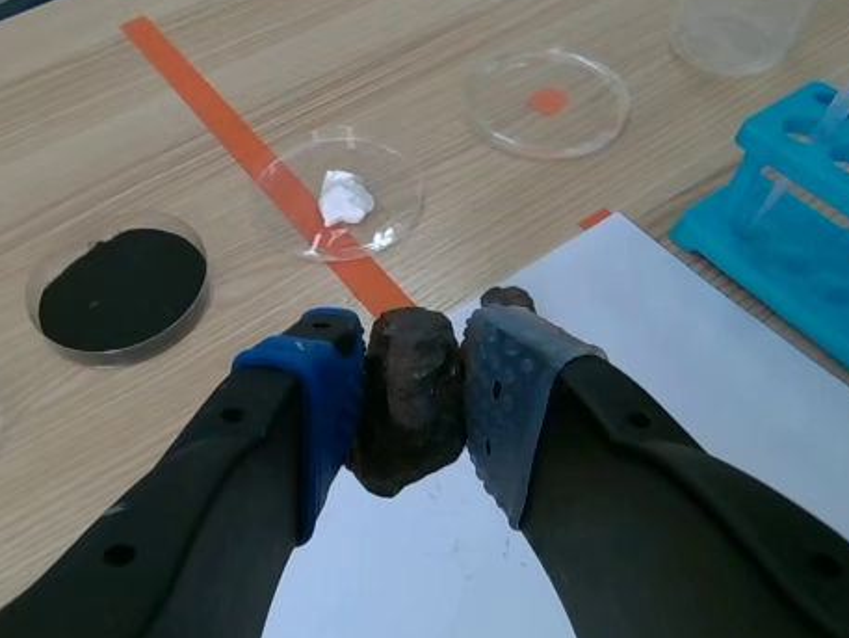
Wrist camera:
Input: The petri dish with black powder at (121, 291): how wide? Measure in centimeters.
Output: 8.9 cm.
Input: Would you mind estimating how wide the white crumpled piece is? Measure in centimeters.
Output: 2.6 cm.
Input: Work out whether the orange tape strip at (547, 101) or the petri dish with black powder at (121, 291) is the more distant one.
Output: The orange tape strip.
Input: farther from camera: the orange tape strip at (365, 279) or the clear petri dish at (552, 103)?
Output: The clear petri dish.
